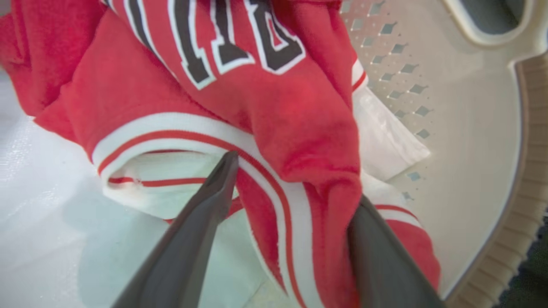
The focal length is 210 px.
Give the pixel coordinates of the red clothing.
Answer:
(265, 103)

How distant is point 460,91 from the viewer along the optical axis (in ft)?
0.333

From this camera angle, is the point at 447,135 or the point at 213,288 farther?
the point at 213,288

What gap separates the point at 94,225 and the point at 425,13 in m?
0.223

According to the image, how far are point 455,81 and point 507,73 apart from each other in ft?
0.066

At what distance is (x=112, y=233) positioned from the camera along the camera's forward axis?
0.131 m

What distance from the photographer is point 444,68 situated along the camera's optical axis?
0.103m

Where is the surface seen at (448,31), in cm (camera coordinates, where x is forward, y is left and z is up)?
(9.3, -8.0, 5.3)

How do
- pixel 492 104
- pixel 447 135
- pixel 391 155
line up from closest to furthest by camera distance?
pixel 492 104
pixel 447 135
pixel 391 155

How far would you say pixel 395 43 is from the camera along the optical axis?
11.6cm

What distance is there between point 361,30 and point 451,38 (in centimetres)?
5.1

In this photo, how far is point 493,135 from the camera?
0.095 metres

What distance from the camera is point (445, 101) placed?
0.360 ft

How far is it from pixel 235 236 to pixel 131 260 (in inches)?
2.62

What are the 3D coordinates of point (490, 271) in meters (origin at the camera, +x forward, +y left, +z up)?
(0.079, -0.087, -0.051)

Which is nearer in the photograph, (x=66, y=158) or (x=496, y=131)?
(x=496, y=131)

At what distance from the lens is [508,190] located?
87 mm

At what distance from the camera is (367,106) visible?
14.4 cm
